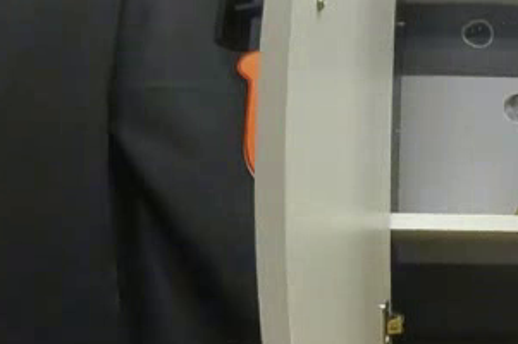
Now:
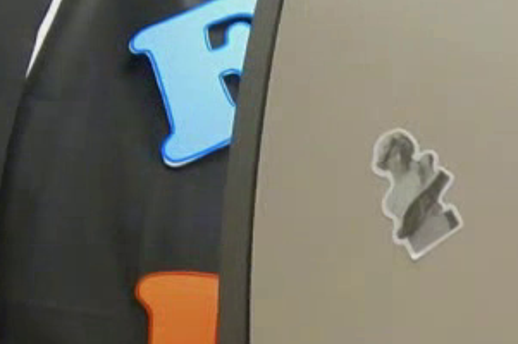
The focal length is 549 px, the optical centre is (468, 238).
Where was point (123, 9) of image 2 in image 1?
out of view
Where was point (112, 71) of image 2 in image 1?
out of view
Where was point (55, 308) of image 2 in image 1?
[168, 90]
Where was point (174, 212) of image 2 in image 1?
hidden
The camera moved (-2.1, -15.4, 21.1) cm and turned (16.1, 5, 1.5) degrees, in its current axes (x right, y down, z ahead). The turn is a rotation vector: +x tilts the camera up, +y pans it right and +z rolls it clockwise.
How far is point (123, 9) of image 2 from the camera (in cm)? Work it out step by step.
Match in image 1: out of view, so can't triangulate
Depth: about 74.5 cm
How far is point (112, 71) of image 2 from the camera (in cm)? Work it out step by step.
Match in image 1: out of view, so can't triangulate
Depth: about 72.1 cm
